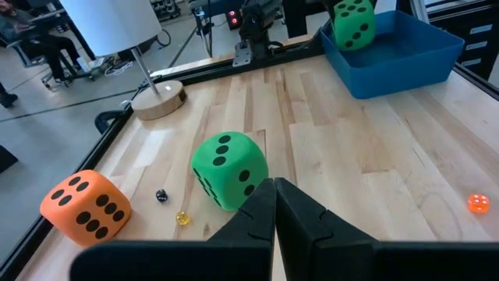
Q: Suppose the bright green die at (x=228, y=169) is dragged straight away from the orange-red die at (x=84, y=206). Which way does it move in the camera's view, left or right?
A: right
Q: If the orange-red die at (x=84, y=206) is dragged toward the bright green die at (x=228, y=169), which side of the orange-red die at (x=84, y=206) leads, right or left?
A: right
